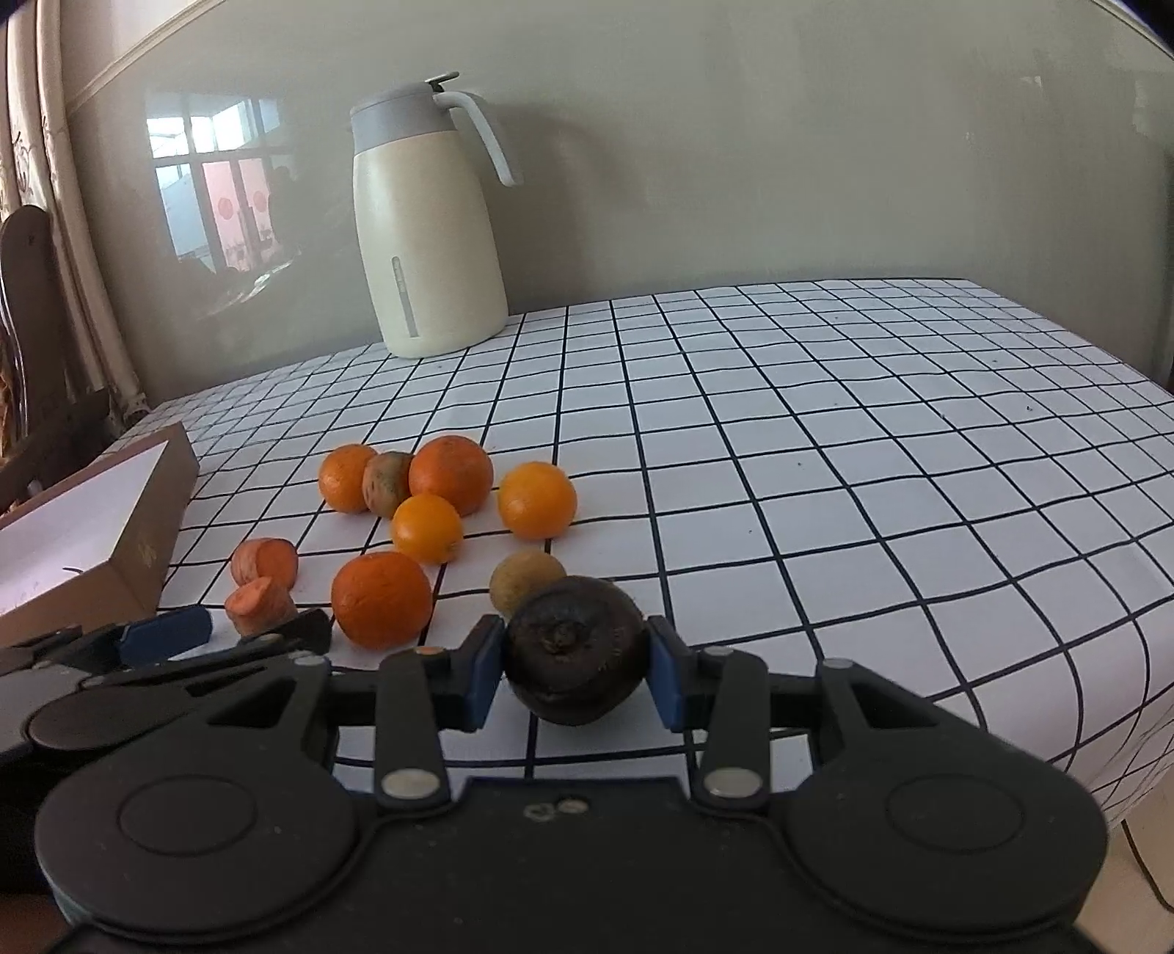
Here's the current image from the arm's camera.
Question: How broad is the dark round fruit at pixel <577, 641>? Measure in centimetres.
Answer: It's about 3.6cm across.

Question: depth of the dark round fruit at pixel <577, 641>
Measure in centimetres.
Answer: Somewhere near 12.6cm.

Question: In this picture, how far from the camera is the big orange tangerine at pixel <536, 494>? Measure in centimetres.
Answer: Estimated at 23.1cm.

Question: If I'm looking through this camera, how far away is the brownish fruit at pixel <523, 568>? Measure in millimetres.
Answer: The camera is 193mm from the brownish fruit at pixel <523, 568>.

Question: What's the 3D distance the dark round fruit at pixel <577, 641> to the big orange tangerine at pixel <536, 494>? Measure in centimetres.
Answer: It comes to 11.2cm.

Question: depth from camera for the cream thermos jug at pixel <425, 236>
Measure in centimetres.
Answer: About 44.3cm.

